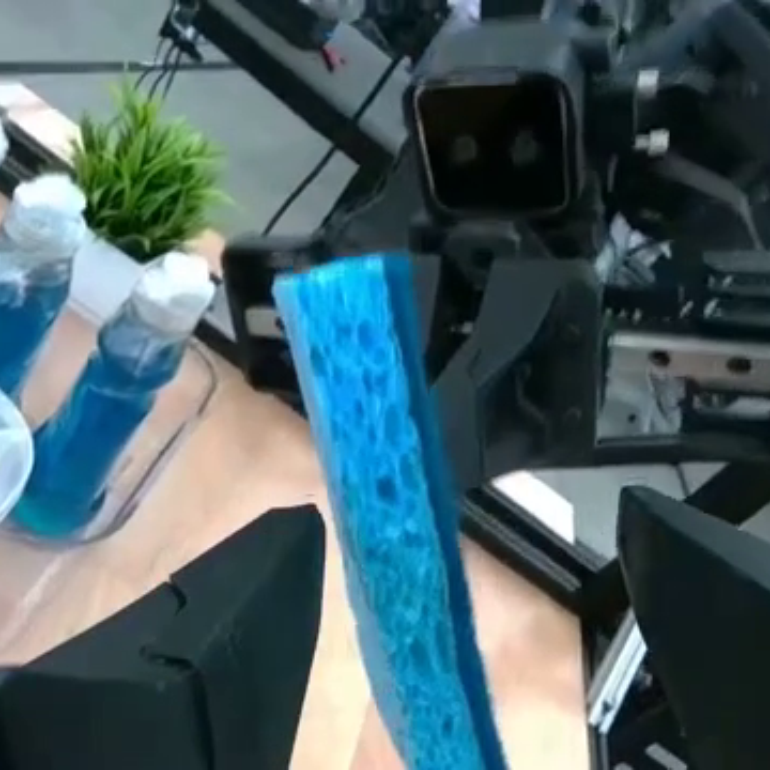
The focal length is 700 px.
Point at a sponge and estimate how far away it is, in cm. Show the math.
Location: (345, 302)
Edge pixels: (338, 531), (456, 507)
Apparent span = √((456 − 338)² + (531 − 507)²) = 120 px
True span ≈ 1.8 cm
Distance from the camera = focal length × true span ÷ apparent span = 700 × 1.8 ÷ 120 = 10.5 cm
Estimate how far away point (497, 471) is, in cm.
18.3
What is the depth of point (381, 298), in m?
0.101
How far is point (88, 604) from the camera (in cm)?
35.5
